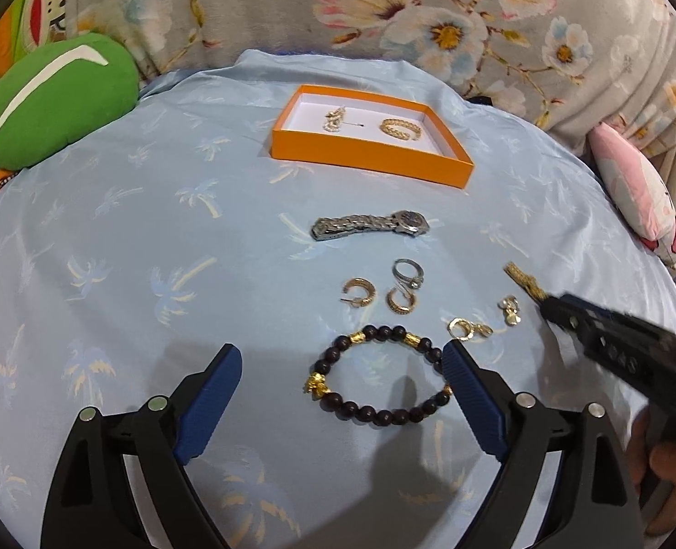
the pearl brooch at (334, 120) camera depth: 12.8 in.
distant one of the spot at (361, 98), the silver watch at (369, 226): The spot at (361, 98).
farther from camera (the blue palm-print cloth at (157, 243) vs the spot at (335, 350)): The blue palm-print cloth at (157, 243).
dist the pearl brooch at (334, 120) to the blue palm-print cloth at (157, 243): 10.6 in.
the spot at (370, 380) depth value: 5.0 in.
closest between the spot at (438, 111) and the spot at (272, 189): The spot at (272, 189).
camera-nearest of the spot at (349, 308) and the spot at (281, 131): The spot at (349, 308).
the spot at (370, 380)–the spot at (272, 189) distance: 6.5 in.
